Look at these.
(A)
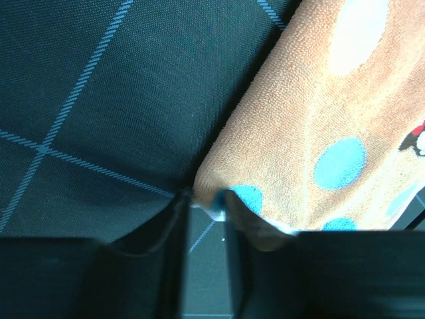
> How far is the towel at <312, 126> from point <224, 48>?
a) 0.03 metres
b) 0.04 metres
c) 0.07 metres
c
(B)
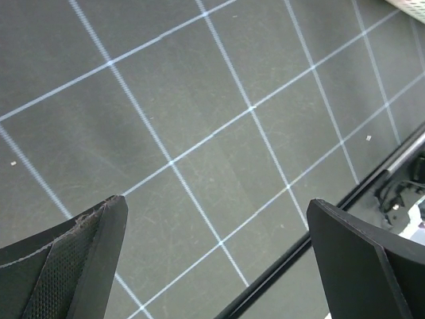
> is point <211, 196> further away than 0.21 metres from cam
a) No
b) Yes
b
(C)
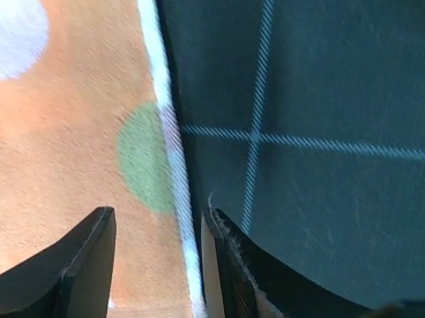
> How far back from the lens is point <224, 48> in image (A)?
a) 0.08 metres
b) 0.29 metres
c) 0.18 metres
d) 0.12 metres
d
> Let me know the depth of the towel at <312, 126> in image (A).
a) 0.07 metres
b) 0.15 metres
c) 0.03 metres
b
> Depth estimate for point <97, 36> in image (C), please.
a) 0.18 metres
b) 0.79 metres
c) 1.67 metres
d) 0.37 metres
a
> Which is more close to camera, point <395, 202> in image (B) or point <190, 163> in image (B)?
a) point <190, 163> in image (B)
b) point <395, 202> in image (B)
a
